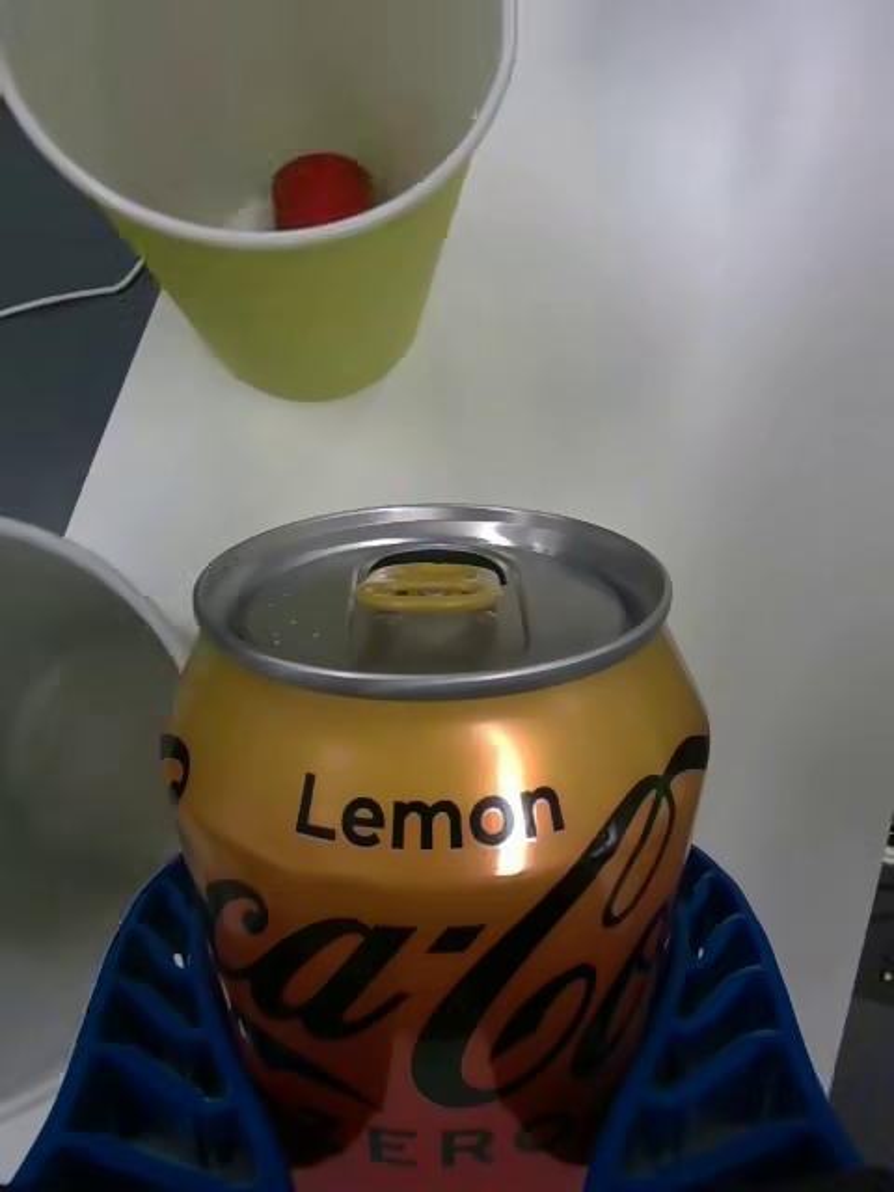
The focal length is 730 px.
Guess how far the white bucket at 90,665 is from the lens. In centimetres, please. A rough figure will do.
47 cm
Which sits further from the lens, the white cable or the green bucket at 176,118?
the white cable
